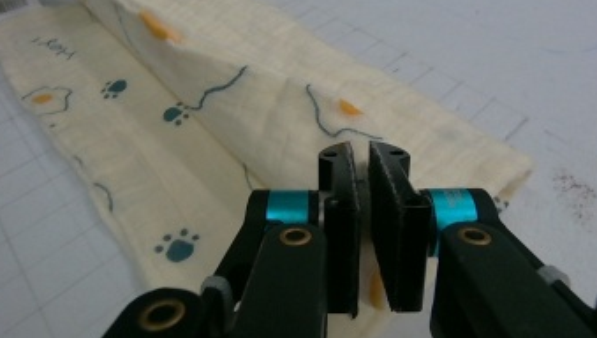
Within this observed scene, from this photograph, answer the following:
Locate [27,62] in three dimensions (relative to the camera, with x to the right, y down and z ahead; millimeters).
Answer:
(-170, -67, 246)

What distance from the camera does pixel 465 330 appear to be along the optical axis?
0.203 ft

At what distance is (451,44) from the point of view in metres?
0.226

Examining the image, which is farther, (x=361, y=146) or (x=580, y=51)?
(x=580, y=51)

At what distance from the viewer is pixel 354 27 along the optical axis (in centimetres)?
24.5

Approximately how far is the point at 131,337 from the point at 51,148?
18.2 centimetres

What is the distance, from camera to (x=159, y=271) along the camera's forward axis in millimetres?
153

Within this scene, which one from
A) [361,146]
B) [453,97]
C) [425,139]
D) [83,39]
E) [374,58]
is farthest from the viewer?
[83,39]

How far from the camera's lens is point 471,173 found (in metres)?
0.164

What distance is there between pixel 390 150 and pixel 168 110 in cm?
14.5

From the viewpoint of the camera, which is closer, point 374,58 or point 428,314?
point 428,314

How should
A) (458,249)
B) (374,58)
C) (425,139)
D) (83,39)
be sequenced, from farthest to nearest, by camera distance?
1. (83,39)
2. (374,58)
3. (425,139)
4. (458,249)

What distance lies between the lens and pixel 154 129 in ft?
0.662

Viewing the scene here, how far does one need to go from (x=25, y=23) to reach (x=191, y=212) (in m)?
0.215

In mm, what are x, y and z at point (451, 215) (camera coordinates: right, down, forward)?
(32, 10, 79)

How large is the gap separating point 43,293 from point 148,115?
9.7 centimetres

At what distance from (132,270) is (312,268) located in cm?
11.7

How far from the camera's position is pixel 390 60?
0.221m

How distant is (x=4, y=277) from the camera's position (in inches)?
6.18

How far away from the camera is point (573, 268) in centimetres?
13.7

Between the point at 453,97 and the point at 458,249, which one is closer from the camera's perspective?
the point at 458,249

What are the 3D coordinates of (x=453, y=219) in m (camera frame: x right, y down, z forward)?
(0.033, 0.011, 0.079)

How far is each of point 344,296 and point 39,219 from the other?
6.03 inches
